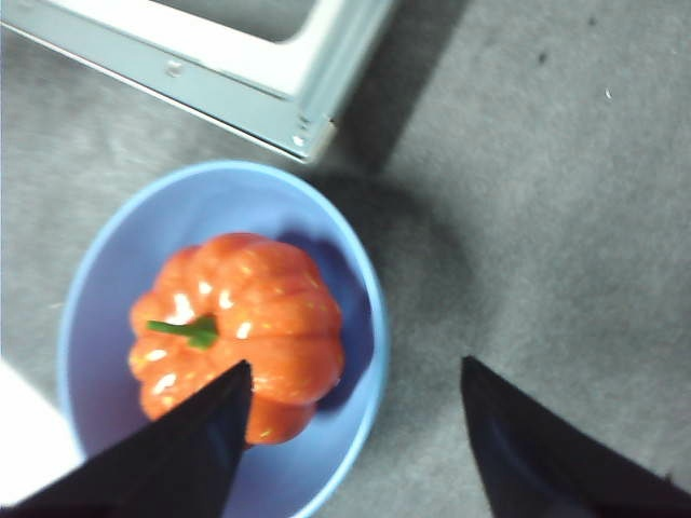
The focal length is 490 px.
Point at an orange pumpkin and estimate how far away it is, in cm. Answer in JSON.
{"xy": [235, 297], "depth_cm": 16.8}
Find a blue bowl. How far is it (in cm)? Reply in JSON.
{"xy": [200, 202], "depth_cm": 20.9}
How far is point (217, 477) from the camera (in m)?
0.100
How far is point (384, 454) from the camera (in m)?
0.200
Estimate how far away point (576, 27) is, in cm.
19.8
